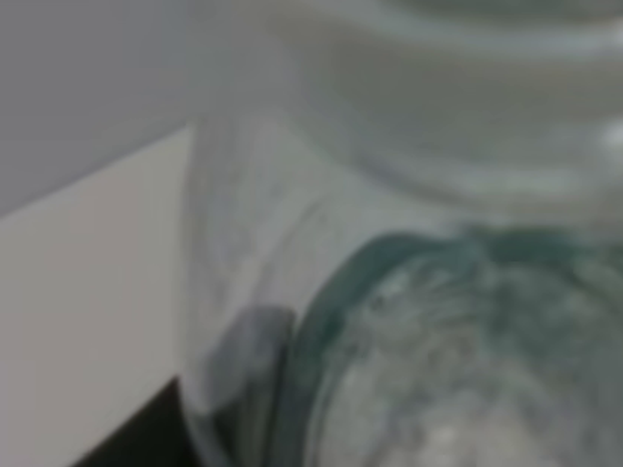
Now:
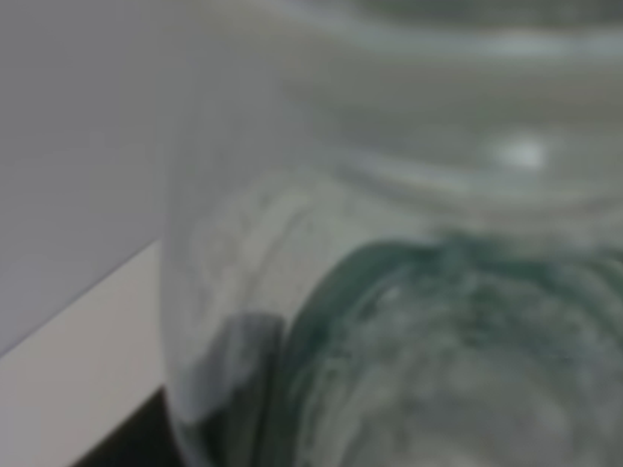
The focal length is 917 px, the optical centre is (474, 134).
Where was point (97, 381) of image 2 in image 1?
out of view
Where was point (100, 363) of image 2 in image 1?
out of view
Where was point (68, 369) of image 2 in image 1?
out of view
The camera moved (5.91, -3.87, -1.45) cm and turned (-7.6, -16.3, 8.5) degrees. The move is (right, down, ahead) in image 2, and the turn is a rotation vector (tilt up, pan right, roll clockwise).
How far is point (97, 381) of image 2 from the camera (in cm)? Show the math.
Match in image 1: out of view, so can't triangulate
Estimated depth ≈ 45.2 cm
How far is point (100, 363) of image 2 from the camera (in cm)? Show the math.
Match in image 1: out of view, so can't triangulate
Estimated depth ≈ 45.7 cm
